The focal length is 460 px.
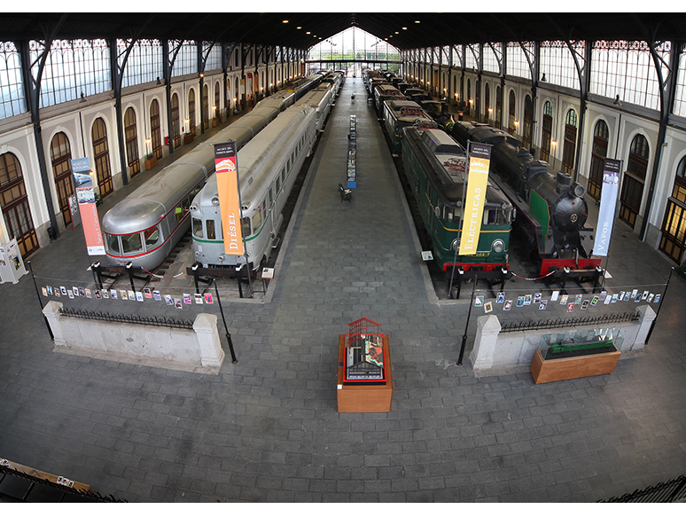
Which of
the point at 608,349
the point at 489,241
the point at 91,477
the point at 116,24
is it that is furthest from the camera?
the point at 116,24

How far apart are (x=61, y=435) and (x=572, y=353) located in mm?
12567

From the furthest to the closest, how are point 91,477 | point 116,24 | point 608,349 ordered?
1. point 116,24
2. point 608,349
3. point 91,477

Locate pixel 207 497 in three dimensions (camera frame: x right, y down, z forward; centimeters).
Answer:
(-268, 467, 919)

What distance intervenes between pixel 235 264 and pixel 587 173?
19.8 m

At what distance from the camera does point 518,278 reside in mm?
16705

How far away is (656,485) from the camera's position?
915cm

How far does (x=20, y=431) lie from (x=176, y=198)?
9.25m

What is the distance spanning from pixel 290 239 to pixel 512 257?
919cm

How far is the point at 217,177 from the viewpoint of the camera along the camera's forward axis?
13.2m

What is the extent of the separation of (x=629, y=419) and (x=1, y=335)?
56.8ft

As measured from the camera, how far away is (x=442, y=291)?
15.9 m

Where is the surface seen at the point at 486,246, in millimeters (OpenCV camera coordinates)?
(4746, -517, 15094)

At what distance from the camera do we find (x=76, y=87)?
21.9 meters

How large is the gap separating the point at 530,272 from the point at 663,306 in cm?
426

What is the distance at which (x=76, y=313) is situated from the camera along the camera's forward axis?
514 inches

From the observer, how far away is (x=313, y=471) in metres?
9.70

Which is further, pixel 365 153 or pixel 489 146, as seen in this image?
pixel 365 153

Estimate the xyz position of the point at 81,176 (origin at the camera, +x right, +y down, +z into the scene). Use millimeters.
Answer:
(-8634, -2854, 15209)

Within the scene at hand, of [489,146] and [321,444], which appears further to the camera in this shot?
[489,146]

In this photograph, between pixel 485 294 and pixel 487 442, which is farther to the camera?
pixel 485 294

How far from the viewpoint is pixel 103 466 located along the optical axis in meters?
9.86

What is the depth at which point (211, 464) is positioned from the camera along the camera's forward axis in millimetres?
9866
